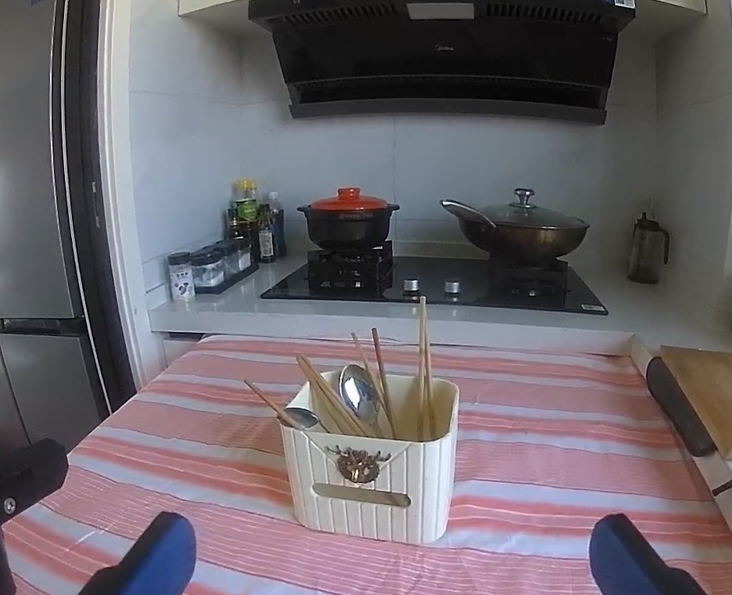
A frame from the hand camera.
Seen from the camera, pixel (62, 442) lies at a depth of 115.9 cm.
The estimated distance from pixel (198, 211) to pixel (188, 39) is 48.0 cm.
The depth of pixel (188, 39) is 108.2 cm.
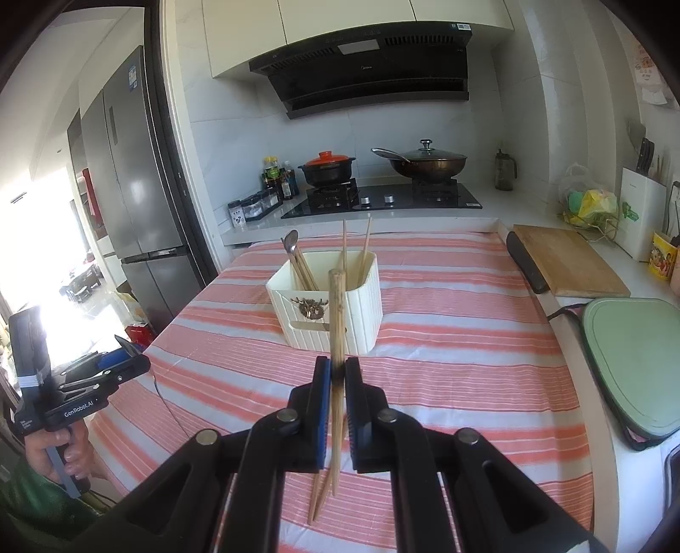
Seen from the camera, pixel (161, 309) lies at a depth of 137.0 cm.
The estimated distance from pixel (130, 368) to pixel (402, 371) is 35.1 cm.
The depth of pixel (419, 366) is 36.9 cm.
